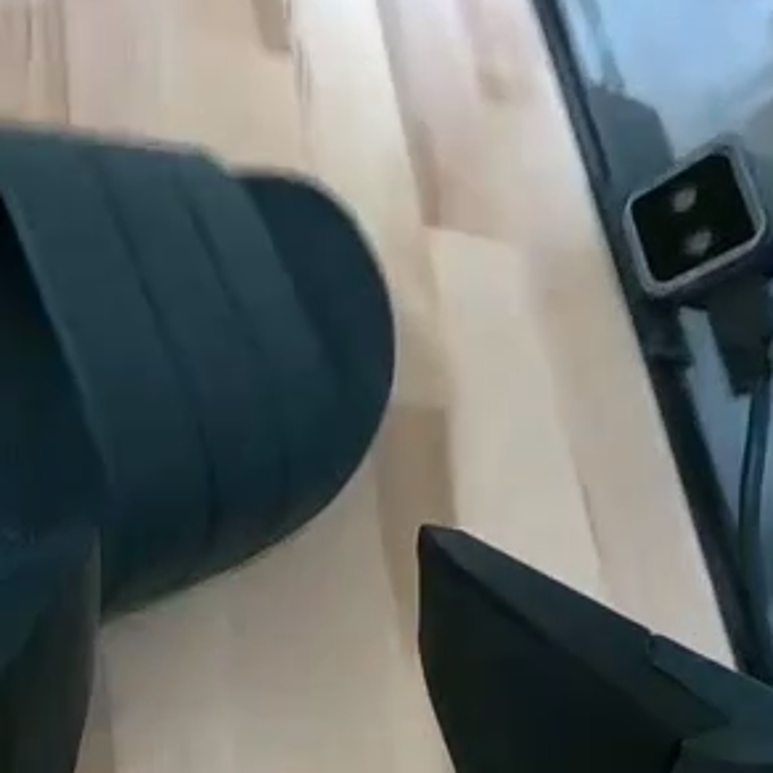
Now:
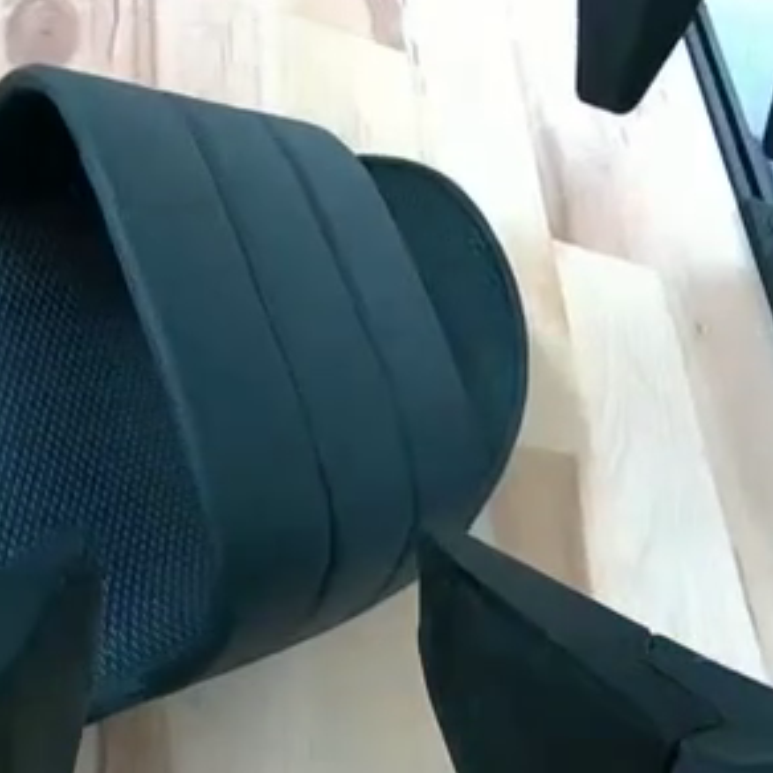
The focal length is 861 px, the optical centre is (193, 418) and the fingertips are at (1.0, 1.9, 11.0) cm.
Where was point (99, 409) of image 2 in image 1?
[30, 403]
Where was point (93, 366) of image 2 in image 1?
[23, 367]
